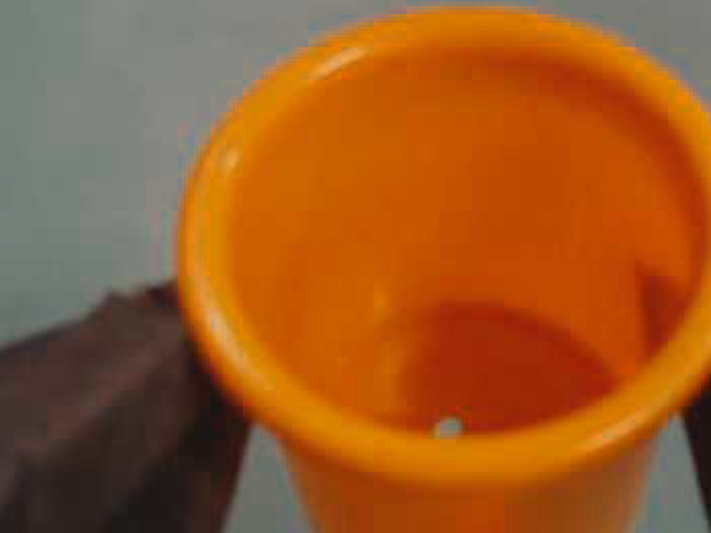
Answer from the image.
- closest to cam between point (223, 162) and point (29, 364)?
Options: point (29, 364) | point (223, 162)
- point (29, 364)
- I'm trying to figure out if point (41, 54) or point (593, 374) is closer to the camera. Which?
Options: point (41, 54) | point (593, 374)
- point (593, 374)
- How far back from the lens is point (470, 162)?
Options: 14.8 cm | 7.5 cm | 5.3 cm | 10.5 cm
- 14.8 cm
- depth of point (432, 360)
Options: 16.2 cm | 29.8 cm
- 16.2 cm
- How much distance separates the camera from point (405, 274)?
Options: 7.1 cm | 10.6 cm | 15.8 cm
- 15.8 cm
- Quick check: how far is point (432, 360) from point (223, 162)?
Options: 4.7 cm | 6.7 cm
- 4.7 cm
